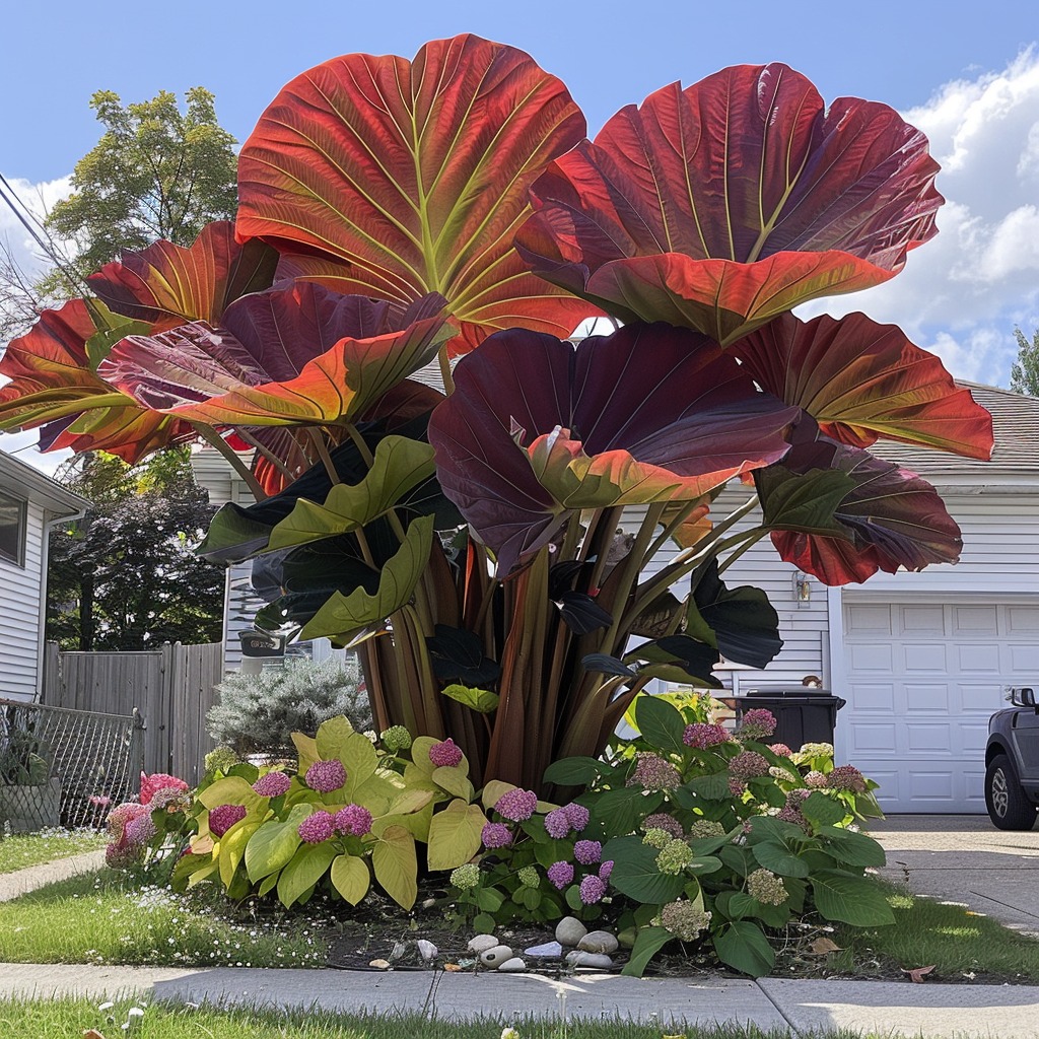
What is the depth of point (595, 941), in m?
3.373
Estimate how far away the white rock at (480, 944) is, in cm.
333.6
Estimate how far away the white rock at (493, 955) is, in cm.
321.7
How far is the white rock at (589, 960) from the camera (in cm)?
325.4
